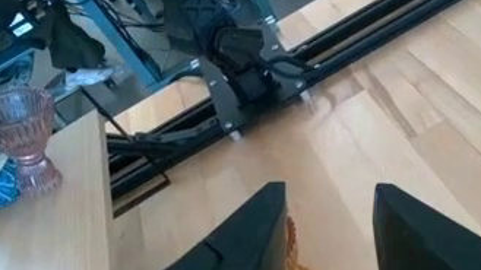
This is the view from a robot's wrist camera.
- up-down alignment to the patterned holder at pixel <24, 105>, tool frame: down 0.083 m
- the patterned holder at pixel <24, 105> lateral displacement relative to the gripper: left 0.259 m
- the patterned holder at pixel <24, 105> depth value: 0.439 m
